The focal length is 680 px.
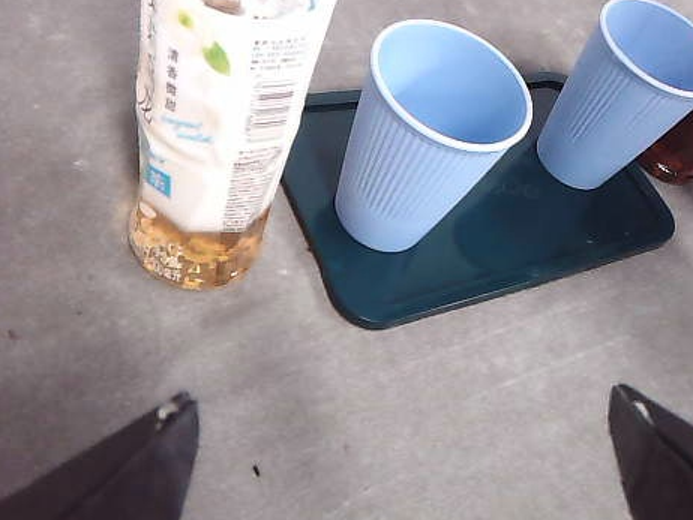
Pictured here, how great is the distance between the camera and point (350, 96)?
447 mm

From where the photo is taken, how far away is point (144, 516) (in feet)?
0.347

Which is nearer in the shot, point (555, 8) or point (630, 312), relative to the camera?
point (630, 312)

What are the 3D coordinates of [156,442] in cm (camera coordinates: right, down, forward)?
(-2.9, 2.8, 10.8)

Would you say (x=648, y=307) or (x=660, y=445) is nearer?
(x=660, y=445)

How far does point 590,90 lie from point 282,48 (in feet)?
0.809

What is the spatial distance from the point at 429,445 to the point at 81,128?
250 millimetres

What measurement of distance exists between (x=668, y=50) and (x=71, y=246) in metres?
0.373

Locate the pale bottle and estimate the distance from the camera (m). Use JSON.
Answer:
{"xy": [227, 81], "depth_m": 0.232}

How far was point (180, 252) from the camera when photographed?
32.1cm

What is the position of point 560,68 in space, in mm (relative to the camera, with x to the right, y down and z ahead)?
(174, -157, 540)

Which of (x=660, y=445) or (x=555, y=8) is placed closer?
(x=660, y=445)

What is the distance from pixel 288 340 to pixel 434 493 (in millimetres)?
103

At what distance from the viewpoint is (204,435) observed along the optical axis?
31.5 centimetres

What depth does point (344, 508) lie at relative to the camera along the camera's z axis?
31.4 cm

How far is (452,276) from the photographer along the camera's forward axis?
0.394m

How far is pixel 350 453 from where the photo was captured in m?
0.328

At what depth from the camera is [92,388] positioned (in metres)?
0.312

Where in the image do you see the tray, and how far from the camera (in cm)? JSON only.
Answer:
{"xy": [515, 246], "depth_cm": 42.0}
